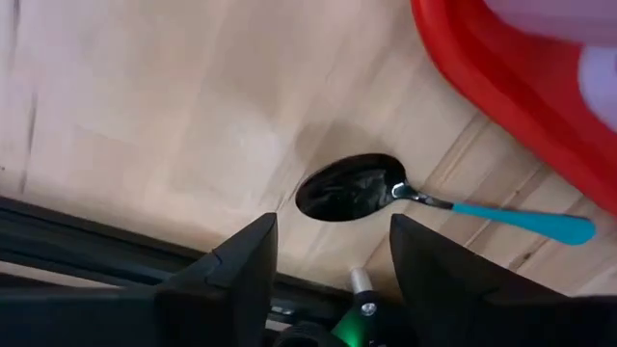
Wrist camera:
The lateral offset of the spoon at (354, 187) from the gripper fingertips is 1 centimeter right.
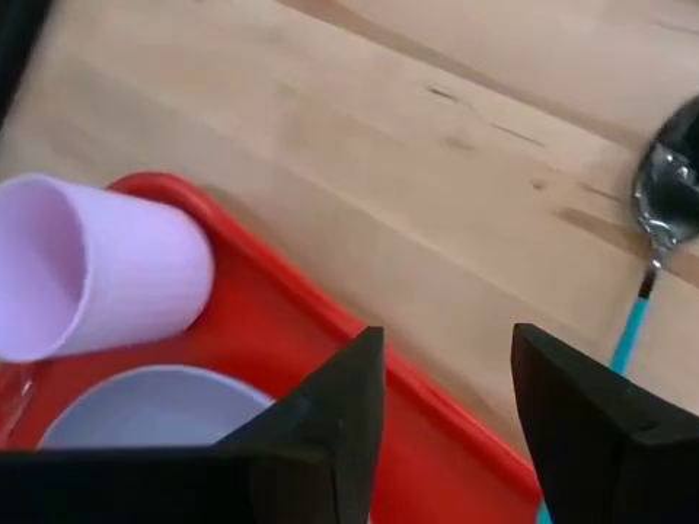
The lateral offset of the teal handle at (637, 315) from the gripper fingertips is 10 centimeters right.
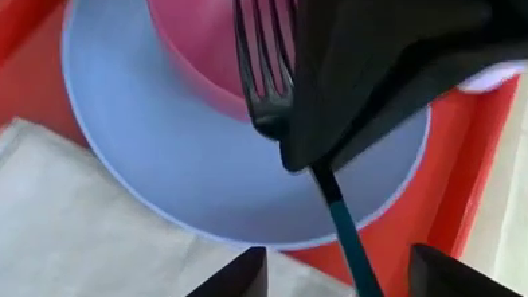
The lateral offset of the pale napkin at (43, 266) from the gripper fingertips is 15 centimeters left.
